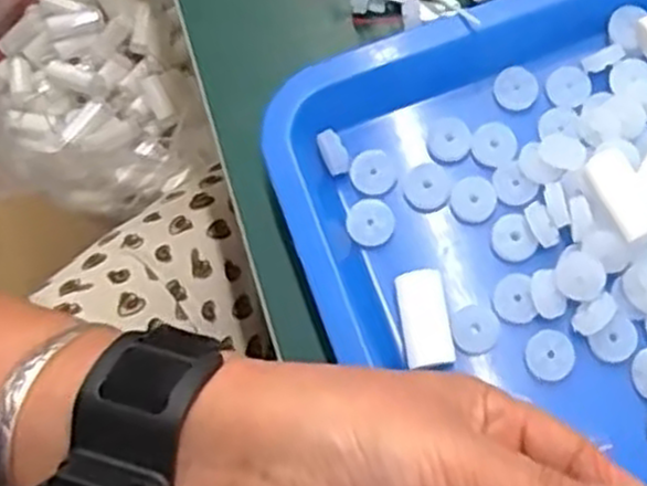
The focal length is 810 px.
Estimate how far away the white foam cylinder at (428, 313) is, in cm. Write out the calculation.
Edge pixels: (415, 270), (431, 369)
Actual span ≈ 4.3 cm
Span in pixels = √((431 - 415)² + (369 - 270)²) = 100 px
Distance from the camera = focal length · actual span / span in pixels = 810 · 4.3 / 100 = 34.8 cm
